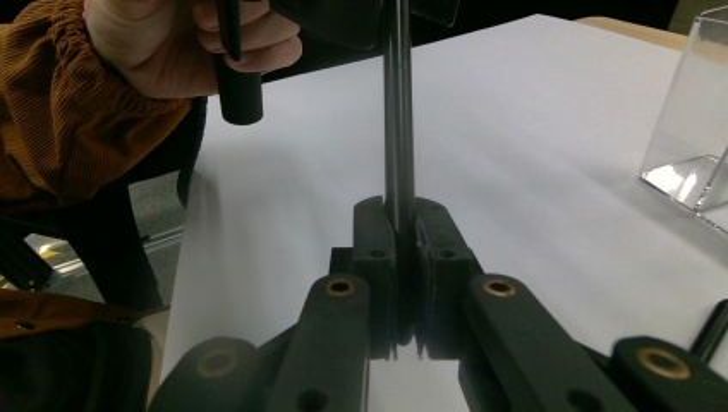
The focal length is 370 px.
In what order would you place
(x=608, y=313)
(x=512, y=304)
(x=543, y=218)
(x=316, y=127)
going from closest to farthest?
(x=512, y=304)
(x=608, y=313)
(x=543, y=218)
(x=316, y=127)

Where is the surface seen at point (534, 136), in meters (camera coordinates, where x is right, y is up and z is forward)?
(0.140, 0.056, 0.304)

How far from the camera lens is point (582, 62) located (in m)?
0.399

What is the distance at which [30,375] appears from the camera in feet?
0.820

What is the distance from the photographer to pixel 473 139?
1.033 ft

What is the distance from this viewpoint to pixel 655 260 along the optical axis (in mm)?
197

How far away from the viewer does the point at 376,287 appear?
0.077 meters

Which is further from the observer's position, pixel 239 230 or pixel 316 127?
pixel 316 127

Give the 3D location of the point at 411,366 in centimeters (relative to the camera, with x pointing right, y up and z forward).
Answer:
(2.2, -7.6, 17.4)

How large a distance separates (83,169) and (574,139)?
368 millimetres

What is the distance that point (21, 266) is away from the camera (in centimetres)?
114.6

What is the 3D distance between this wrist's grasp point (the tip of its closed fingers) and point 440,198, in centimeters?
15.9

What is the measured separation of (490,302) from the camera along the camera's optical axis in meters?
0.066

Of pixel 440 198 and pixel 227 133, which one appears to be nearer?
pixel 440 198

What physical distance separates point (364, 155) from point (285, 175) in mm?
70

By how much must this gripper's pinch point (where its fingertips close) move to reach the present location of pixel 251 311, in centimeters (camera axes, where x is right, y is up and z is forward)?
(-7.3, -5.5, 10.2)

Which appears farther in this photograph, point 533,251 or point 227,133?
point 227,133

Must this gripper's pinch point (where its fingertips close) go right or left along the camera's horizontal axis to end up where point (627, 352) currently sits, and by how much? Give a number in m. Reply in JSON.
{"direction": "right", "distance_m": 0.028}

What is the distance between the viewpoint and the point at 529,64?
417mm

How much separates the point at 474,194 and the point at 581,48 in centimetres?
29.6

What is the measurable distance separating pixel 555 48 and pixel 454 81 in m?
0.139

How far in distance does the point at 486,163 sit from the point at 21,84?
31.6 cm

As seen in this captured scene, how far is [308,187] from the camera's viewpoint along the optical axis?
0.301 metres

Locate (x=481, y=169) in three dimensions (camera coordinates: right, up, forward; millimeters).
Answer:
(89, 27, 282)

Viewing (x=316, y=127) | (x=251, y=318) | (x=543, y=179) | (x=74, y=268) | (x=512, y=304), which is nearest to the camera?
(x=512, y=304)

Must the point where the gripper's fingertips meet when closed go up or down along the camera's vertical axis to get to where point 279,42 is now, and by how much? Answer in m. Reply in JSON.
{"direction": "up", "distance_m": 0.093}

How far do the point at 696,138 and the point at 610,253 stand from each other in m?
0.077
